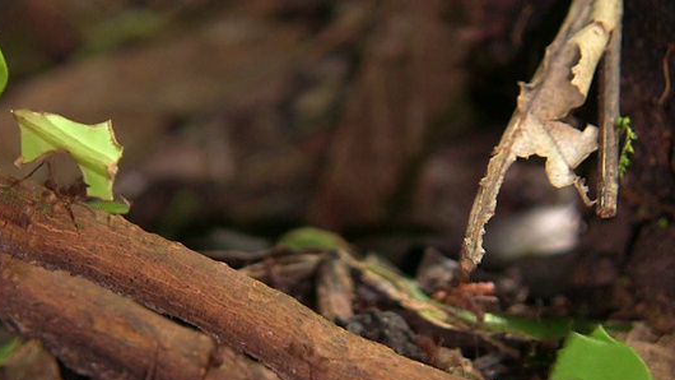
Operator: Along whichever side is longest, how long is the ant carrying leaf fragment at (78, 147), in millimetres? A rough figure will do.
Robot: 17 millimeters
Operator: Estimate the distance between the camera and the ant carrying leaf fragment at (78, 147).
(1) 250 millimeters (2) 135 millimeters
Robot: 2
